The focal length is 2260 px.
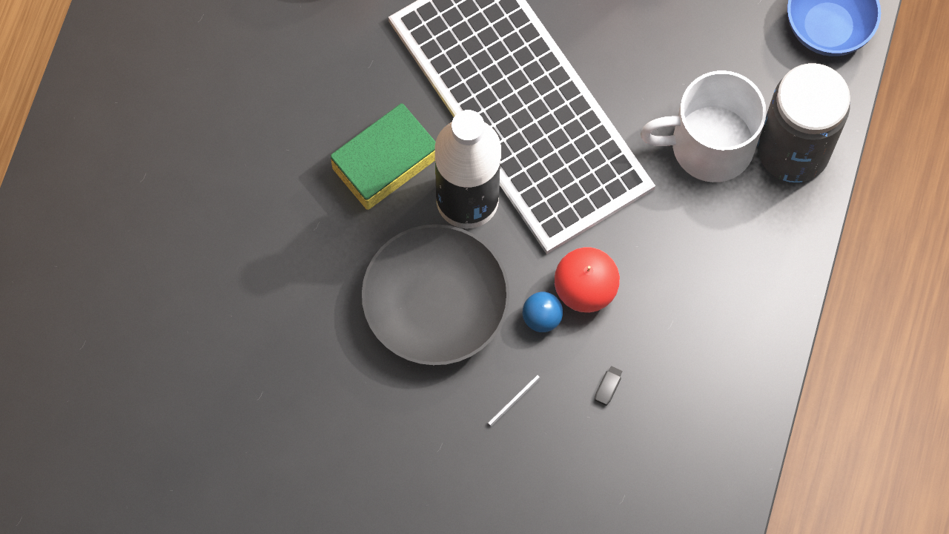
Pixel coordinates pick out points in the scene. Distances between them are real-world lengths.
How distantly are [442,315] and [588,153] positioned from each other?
0.224 metres

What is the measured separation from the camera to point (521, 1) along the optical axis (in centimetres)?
233.1

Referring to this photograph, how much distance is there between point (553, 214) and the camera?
2.257 meters

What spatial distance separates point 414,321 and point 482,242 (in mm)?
103

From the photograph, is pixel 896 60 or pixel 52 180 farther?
pixel 896 60

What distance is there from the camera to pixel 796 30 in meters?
2.294

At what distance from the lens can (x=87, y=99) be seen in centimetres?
230.9

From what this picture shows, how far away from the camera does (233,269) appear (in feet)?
7.389

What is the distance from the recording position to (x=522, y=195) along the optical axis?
2260 millimetres

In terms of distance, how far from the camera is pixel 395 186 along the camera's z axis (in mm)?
2269

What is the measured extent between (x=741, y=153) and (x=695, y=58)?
0.153m

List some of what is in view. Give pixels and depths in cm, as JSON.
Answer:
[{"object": "jar", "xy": [804, 122], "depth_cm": 215.1}, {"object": "ball", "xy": [542, 311], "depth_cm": 219.9}]

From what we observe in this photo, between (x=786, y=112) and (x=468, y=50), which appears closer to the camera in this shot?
(x=786, y=112)

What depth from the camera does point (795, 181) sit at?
89.56 inches

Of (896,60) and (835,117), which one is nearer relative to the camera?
(835,117)

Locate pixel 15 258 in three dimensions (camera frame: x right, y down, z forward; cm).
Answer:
(-45.8, -0.9, 225.4)

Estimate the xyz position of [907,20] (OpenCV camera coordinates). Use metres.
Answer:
(0.623, -0.354, 3.246)

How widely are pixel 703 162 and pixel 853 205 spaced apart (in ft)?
3.169
